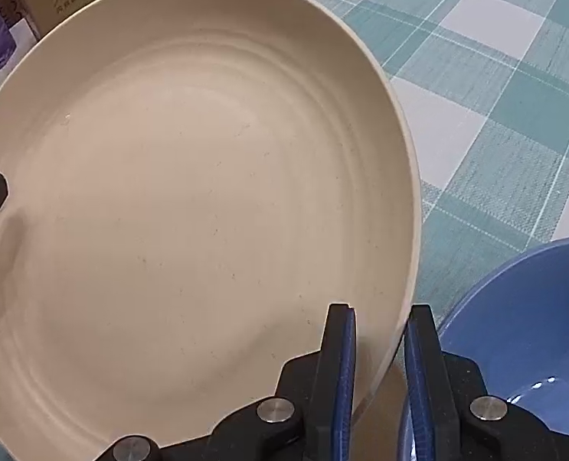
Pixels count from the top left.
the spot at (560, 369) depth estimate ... 191mm
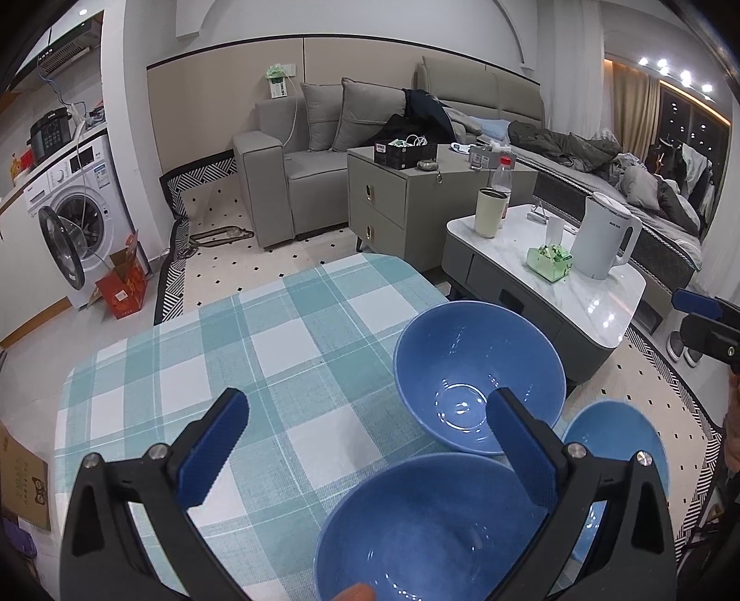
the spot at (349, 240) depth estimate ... 1408mm
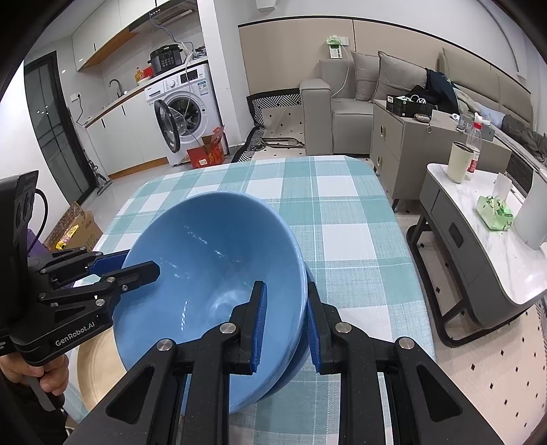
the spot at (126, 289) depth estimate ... 122mm
